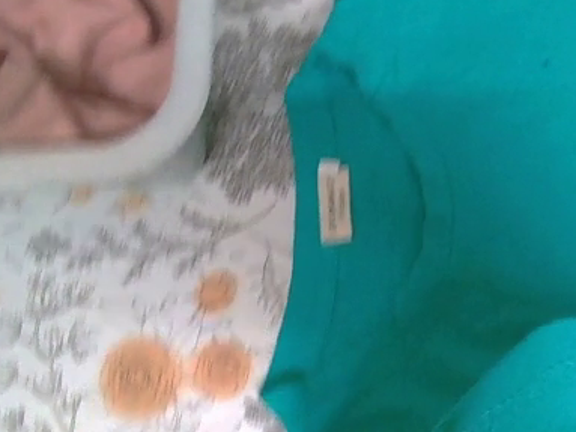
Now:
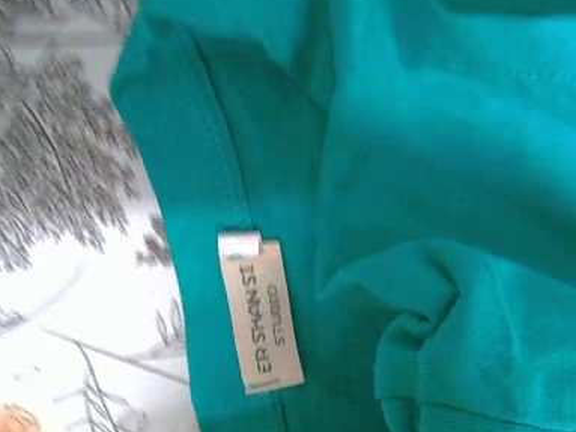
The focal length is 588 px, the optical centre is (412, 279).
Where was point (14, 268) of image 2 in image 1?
[241, 204]
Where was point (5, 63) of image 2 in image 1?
[260, 112]
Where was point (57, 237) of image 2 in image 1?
[267, 189]
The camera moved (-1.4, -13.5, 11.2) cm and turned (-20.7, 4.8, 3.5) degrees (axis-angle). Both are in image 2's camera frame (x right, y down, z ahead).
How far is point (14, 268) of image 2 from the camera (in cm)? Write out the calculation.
Same point in image 1: (241, 204)
Lens distortion: too large to triangulate
Depth by eye: about 15.3 cm
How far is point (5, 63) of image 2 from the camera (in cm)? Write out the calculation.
Same point in image 1: (260, 112)
Lens distortion: too large to triangulate
Depth by eye: about 14.4 cm
